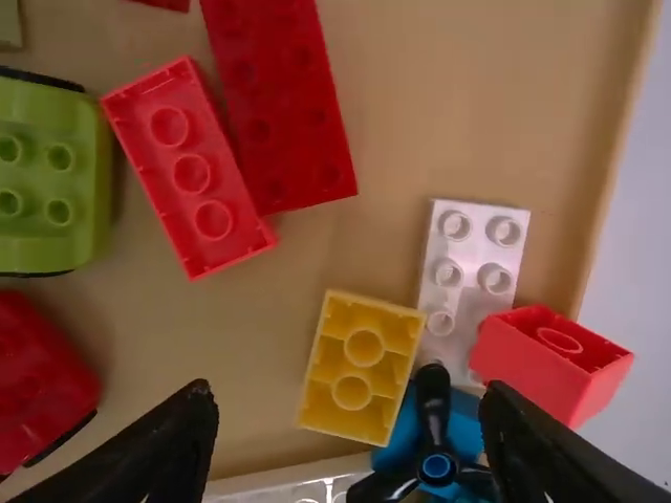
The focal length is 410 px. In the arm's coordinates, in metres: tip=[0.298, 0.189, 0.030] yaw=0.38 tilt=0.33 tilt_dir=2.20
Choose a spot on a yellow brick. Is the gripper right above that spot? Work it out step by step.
Yellow brick: pixel (367, 340)
Where the gripper would land: (356, 345)
Offset right in the picture ≈ 0.004 m
Offset up in the picture ≈ 0.002 m
Picture right, in the arm's axes = (cos(yaw), sin(yaw)) = (cos(0.38), sin(0.38)) = (0.929, 0.371)
Picture up, in the arm's axes = (-sin(yaw), cos(yaw)) = (-0.371, 0.929)
Move = offset right × picture right + offset up × picture up = 0.004 × (0.929, 0.371) + 0.002 × (-0.371, 0.929) = (0.003, 0.003) m
Target = tip + move = (0.298, 0.189) + (0.003, 0.003) = (0.301, 0.192) m
Length of the move = √(0.003² + 0.003²) = 0.004 m
Lined up (within 0.02 m)? 0.004 < 0.02, so yes
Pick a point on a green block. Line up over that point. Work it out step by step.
Green block: pixel (55, 130)
Where the gripper would land: (356, 345)
Offset right in the picture ≈ -0.090 m
Offset up in the picture ≈ 0.069 m
Picture right, in the arm's axes = (cos(yaw), sin(yaw)) = (cos(0.38), sin(0.38)) = (0.929, 0.371)
Picture up, in the arm's axes = (-sin(yaw), cos(yaw)) = (-0.371, 0.929)
Move = offset right × picture right + offset up × picture up = -0.090 × (0.929, 0.371) + 0.069 × (-0.371, 0.929) = (-0.109, 0.031) m
Target = tip + move = (0.298, 0.189) + (-0.109, 0.031) = (0.189, 0.220) m
Length of the move = √((-0.109)² + 0.031²) = 0.113 m
Already lined up (within 0.02 m)? 0.113 ≥ 0.02, so no
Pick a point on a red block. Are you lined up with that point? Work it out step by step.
Red block: pixel (291, 151)
Where the gripper would land: (356, 345)
Offset right in the picture ≈ -0.018 m
Offset up in the picture ≈ 0.061 m
Picture right, in the arm's axes = (cos(yaw), sin(yaw)) = (cos(0.38), sin(0.38)) = (0.929, 0.371)
Picture up, in the arm's axes = (-sin(yaw), cos(yaw)) = (-0.371, 0.929)
Move = offset right × picture right + offset up × picture up = -0.018 × (0.929, 0.371) + 0.061 × (-0.371, 0.929) = (-0.039, 0.050) m
Target = tip + move = (0.298, 0.189) + (-0.039, 0.050) = (0.259, 0.239) m
Length of the move = √((-0.039)² + 0.050²) = 0.063 m
Lined up (within 0.02 m)? 0.063 ≥ 0.02, so no
